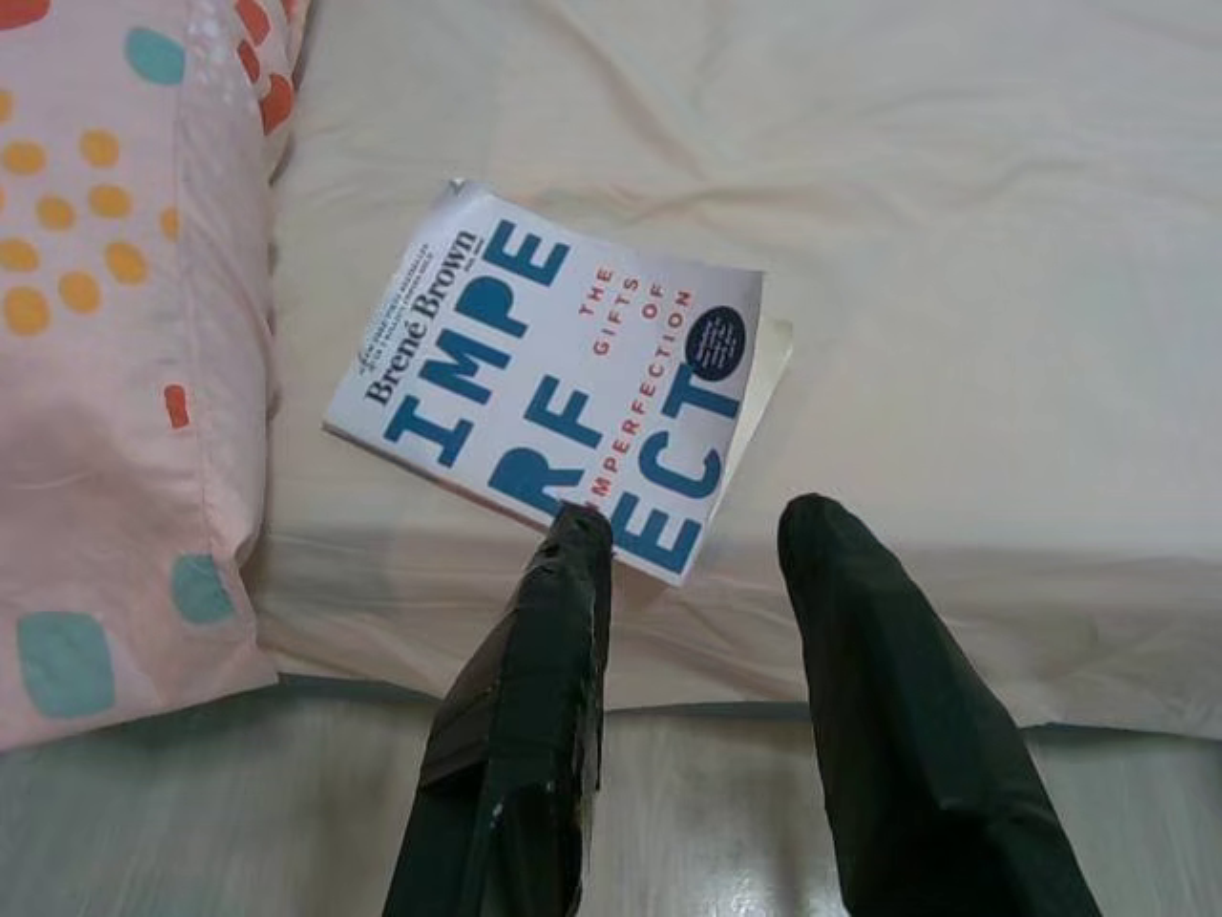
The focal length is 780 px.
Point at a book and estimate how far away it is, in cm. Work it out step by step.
Pixel: (545, 367)
Opposite edges: (500, 508), (620, 247)
Apparent span = √((620 - 500)² + (508 - 247)²) = 287 px
True span ≈ 14.8 cm
Depth = focal length × true span / apparent span = 780 × 14.8 / 287 = 40.2 cm
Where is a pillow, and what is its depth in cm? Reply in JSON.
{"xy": [146, 109], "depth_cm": 33.0}
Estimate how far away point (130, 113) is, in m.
0.325
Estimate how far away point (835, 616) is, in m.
0.082
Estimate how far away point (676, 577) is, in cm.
34.9
